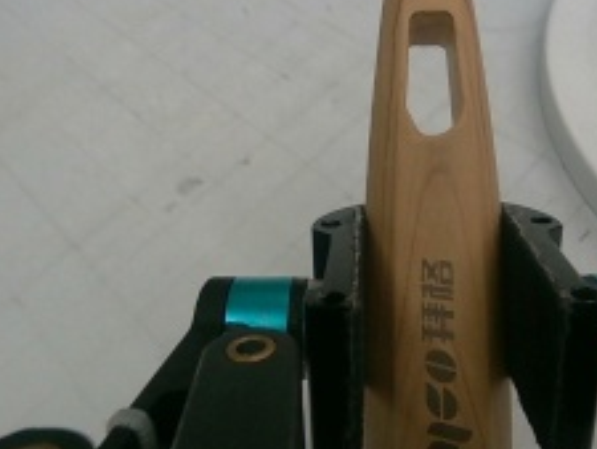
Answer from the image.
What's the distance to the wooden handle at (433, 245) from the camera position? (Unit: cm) 8.9 cm.
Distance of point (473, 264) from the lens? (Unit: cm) 8.8 cm.
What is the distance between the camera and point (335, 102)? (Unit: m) 0.204 m.
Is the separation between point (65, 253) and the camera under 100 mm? No.
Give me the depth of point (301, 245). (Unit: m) 0.175 m.
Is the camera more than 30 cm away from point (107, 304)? No.
